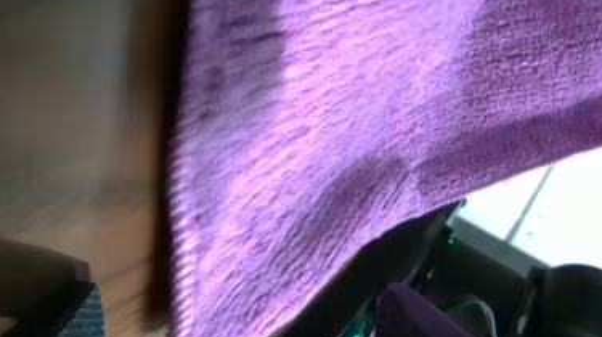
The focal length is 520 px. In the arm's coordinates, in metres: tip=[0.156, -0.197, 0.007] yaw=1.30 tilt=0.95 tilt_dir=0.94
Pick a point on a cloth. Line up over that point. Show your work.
Cloth: pixel (431, 32)
Spot straight below the gripper: (137, 241)
Error right in the picture ~ 0.125 m
Error up in the picture ~ -0.008 m (as if seen from straight overhead; perspective puts the point's pixel above the landing spot)
Picture right, in the arm's axes = (cos(yaw), sin(yaw)) = (cos(1.30), sin(1.30)) = (0.267, 0.964)
Picture up, in the arm's axes = (-sin(yaw), cos(yaw)) = (-0.964, 0.267)
Move = error right * picture right + error up * picture up = 0.125 * (0.267, 0.964) + (-0.008) * (-0.964, 0.267) = (0.041, 0.118) m
Target = tip + move = (0.156, -0.197) + (0.041, 0.118) = (0.197, -0.079) m
Distance to move = sqrt(0.041**2 + 0.118**2) = 0.125 m
Lined up already (within 0.02 m)? 0.125 >= 0.02, so no
